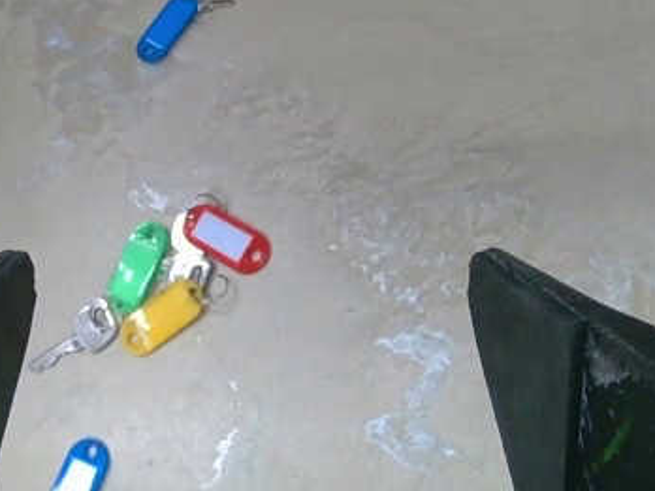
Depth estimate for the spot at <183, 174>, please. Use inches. approximately 15.1 in
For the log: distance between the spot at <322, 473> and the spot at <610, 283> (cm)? approximately 14.5 cm
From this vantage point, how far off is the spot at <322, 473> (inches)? approximately 12.9 in
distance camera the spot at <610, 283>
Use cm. approximately 31.9 cm
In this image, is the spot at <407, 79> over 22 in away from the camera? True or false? false
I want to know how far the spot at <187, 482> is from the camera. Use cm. approximately 34.0 cm
